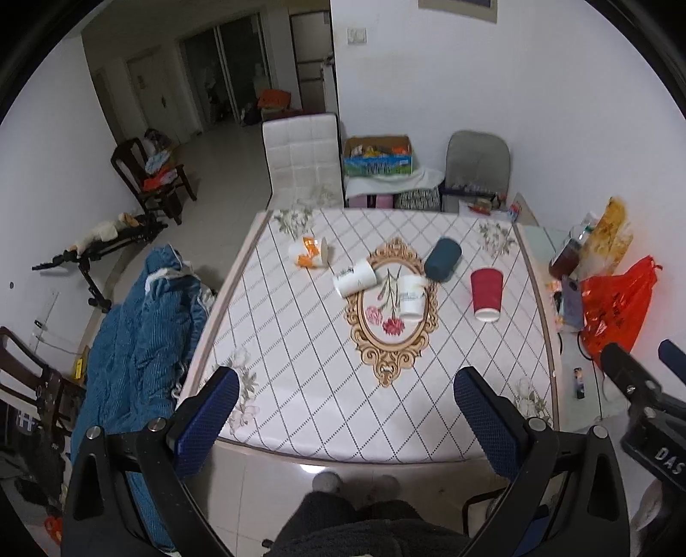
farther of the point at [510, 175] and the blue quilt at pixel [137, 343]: the point at [510, 175]
